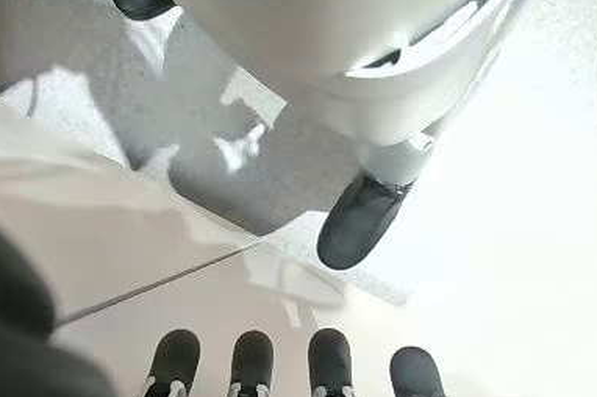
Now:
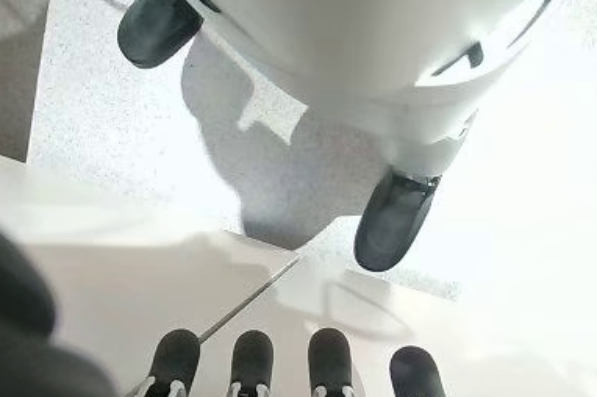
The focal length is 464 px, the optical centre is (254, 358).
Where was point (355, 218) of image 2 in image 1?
[323, 213]
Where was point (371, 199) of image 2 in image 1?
[340, 198]
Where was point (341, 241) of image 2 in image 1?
[307, 234]
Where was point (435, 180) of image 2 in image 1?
[404, 189]
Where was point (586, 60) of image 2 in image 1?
[566, 98]
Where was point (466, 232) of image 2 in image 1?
[427, 246]
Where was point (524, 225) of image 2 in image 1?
[482, 249]
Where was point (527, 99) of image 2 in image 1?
[504, 126]
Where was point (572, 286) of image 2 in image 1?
[517, 316]
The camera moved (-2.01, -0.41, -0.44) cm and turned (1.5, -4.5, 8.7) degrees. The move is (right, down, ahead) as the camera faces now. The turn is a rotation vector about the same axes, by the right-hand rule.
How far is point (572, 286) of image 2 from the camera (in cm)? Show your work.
Same point in image 1: (517, 316)
Lens distortion: small
Corrected for the turn = (517, 316) rotated by (-1.5, 4.5, -8.7) degrees = (557, 283)
Shift in x = 557 - 572 = -15 px
Pixels from centre = 557 - 254 = 303 px
Depth = (focal length × move right - pixels from centre × move ahead) / shift = (464 × (-2.01) - 303 × (-0.44)) / (-15) = (-932.64 - (-133.32)) / (-15) = -799.32 / (-15) = 53.3 cm
